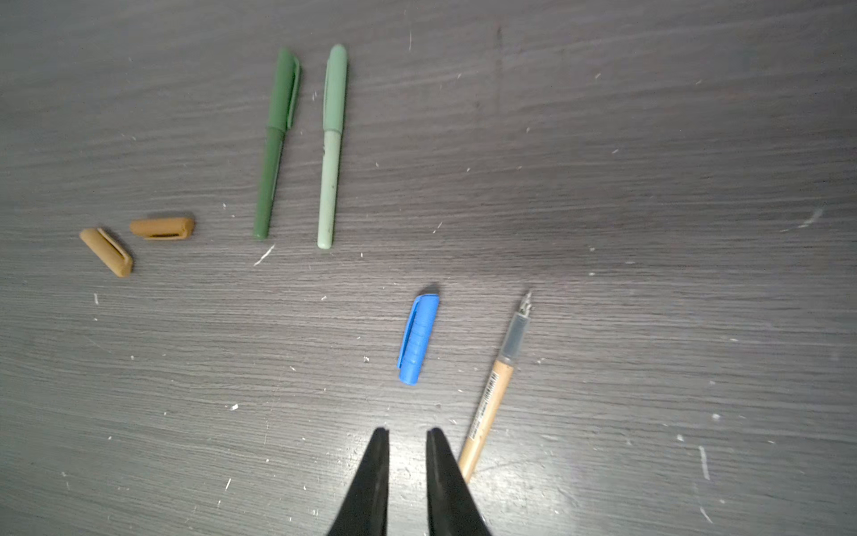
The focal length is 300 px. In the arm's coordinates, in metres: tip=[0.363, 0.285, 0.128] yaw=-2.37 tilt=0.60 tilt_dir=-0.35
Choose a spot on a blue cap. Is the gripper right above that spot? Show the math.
Blue cap: at (421, 320)
Where the gripper would land: (454, 362)
Offset right in the picture ~ -0.020 m
Offset up in the picture ~ 0.027 m
Picture right, in the arm's axes = (cos(yaw), sin(yaw)) = (cos(-2.37), sin(-2.37)) = (-0.717, -0.697)
Picture up, in the arm's axes = (-sin(yaw), cos(yaw)) = (0.697, -0.717)
Move = offset right * picture right + offset up * picture up = -0.020 * (-0.717, -0.697) + 0.027 * (0.697, -0.717) = (0.033, -0.005) m
New position = tip + move = (0.363, 0.285) + (0.033, -0.005) = (0.396, 0.280) m
Distance to move = sqrt(0.033**2 + (-0.005)**2) = 0.033 m
Lined up (within 0.02 m)? 0.033 >= 0.02, so no
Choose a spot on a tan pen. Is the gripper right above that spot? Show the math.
Tan pen: at (504, 363)
Where the gripper would land: (454, 362)
Offset right in the picture ~ 0.032 m
Offset up in the picture ~ 0.003 m
Picture right, in the arm's axes = (cos(yaw), sin(yaw)) = (cos(-2.37), sin(-2.37)) = (-0.717, -0.697)
Picture up, in the arm's axes = (-sin(yaw), cos(yaw)) = (0.697, -0.717)
Move = offset right * picture right + offset up * picture up = 0.032 * (-0.717, -0.697) + 0.003 * (0.697, -0.717) = (-0.021, -0.024) m
New position = tip + move = (0.363, 0.285) + (-0.021, -0.024) = (0.342, 0.261) m
Distance to move = sqrt((-0.021)**2 + (-0.024)**2) = 0.032 m
Lined up (within 0.02 m)? 0.032 >= 0.02, so no
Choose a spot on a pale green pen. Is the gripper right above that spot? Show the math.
Pale green pen: at (337, 62)
Where the gripper would land: (454, 362)
Offset right in the picture ~ -0.079 m
Offset up in the picture ~ 0.201 m
Picture right, in the arm's axes = (cos(yaw), sin(yaw)) = (cos(-2.37), sin(-2.37)) = (-0.717, -0.697)
Picture up, in the arm's axes = (-sin(yaw), cos(yaw)) = (0.697, -0.717)
Move = offset right * picture right + offset up * picture up = -0.079 * (-0.717, -0.697) + 0.201 * (0.697, -0.717) = (0.197, -0.089) m
New position = tip + move = (0.363, 0.285) + (0.197, -0.089) = (0.560, 0.196) m
Distance to move = sqrt(0.197**2 + (-0.089)**2) = 0.216 m
Lined up (within 0.02 m)? 0.216 >= 0.02, so no
